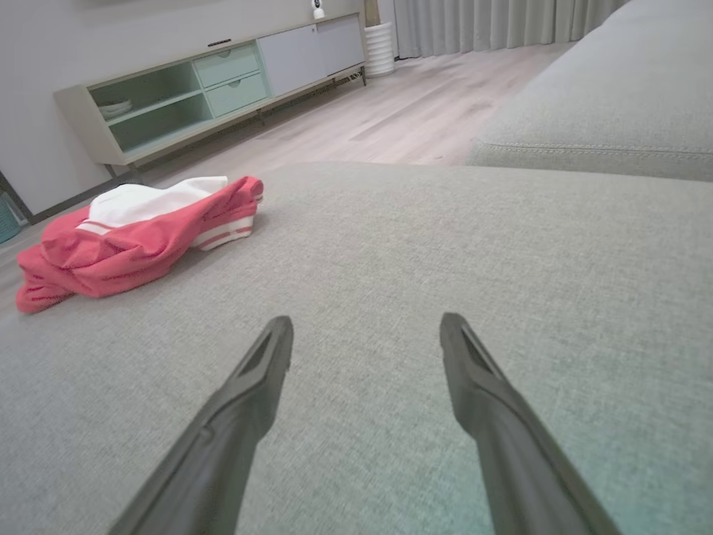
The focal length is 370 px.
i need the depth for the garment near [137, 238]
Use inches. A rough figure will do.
11

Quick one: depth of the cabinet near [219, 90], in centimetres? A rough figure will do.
209

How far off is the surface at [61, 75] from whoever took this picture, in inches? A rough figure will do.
71

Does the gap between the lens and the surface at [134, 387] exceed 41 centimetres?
no

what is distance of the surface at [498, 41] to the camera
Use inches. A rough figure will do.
126

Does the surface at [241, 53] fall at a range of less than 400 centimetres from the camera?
yes

